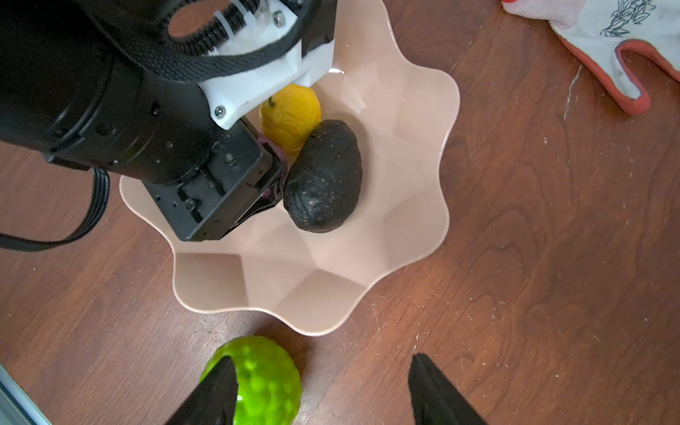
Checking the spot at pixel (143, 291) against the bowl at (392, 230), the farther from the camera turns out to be the spot at pixel (143, 291).
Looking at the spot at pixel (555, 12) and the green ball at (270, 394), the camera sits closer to the green ball at (270, 394).
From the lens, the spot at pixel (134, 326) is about 25.4 cm away.
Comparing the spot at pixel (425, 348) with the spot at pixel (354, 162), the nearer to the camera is the spot at pixel (354, 162).
